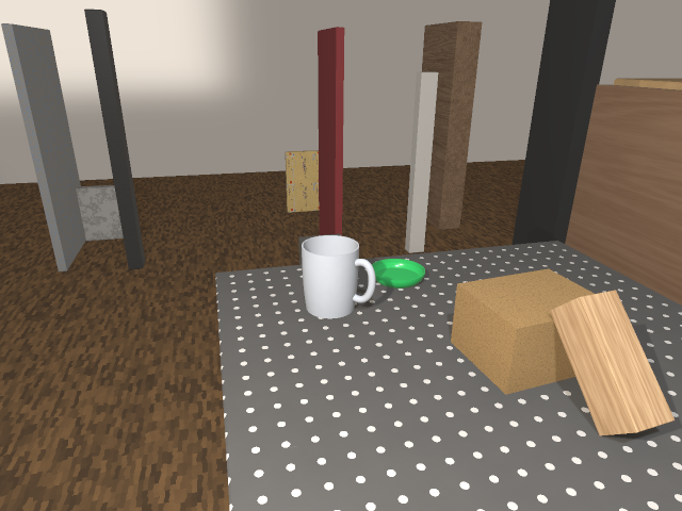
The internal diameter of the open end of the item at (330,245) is 7 cm.
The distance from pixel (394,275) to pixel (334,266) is 19 cm.
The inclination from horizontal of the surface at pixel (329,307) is 84 deg.
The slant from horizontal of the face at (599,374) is 90 deg.
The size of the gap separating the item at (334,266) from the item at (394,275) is 6 cm.
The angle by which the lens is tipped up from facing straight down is 68 deg.
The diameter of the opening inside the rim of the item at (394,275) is 8 cm.
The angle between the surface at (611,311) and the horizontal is 45 deg.
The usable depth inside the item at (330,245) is 9 cm.
